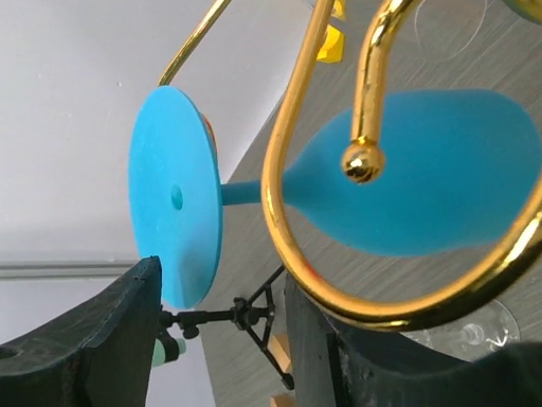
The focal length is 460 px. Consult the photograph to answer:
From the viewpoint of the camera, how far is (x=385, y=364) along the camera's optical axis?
0.235ft

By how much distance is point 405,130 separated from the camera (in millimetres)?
183

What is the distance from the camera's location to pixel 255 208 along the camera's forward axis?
746 mm

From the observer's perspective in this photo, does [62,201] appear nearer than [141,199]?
No

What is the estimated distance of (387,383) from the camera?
57 millimetres

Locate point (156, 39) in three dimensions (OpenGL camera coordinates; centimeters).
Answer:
(-14.6, 20.6, -57.4)

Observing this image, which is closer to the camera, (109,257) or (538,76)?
(538,76)

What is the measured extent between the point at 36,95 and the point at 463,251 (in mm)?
540

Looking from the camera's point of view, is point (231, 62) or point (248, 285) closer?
point (231, 62)

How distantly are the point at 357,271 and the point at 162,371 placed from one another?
0.54 metres

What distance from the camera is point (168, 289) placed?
0.512ft

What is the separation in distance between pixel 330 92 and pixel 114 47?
0.28m

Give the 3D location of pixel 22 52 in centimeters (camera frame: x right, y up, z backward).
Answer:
(-29.8, 18.1, -52.9)

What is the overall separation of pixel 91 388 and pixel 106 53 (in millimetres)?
568

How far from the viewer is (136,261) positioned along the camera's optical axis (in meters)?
1.00

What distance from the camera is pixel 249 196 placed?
6.70 inches

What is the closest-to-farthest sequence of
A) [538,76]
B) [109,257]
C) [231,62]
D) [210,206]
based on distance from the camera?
[210,206] → [538,76] → [231,62] → [109,257]

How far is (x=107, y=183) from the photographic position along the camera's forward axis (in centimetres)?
76.5

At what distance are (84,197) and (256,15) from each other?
16.66 inches

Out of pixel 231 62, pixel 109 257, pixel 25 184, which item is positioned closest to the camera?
pixel 231 62

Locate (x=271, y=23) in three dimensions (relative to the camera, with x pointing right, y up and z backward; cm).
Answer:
(-0.1, 23.3, -60.7)

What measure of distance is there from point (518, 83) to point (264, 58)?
1.128 feet

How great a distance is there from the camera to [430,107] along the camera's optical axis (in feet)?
0.63
